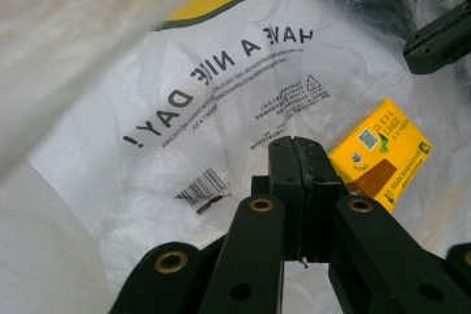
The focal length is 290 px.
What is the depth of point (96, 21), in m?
0.25
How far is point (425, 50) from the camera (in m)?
0.17
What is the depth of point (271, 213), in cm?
7.3
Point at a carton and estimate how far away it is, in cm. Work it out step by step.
Pixel: (380, 153)
Endpoints: (355, 128), (408, 184)
Size in the image = sqrt((408 - 355)^2 + (184 - 128)^2) = 77 px
Actual size: about 3.9 cm
Distance = focal length * actual size / size in the image = 290 * 3.9 / 77 = 14.7 cm
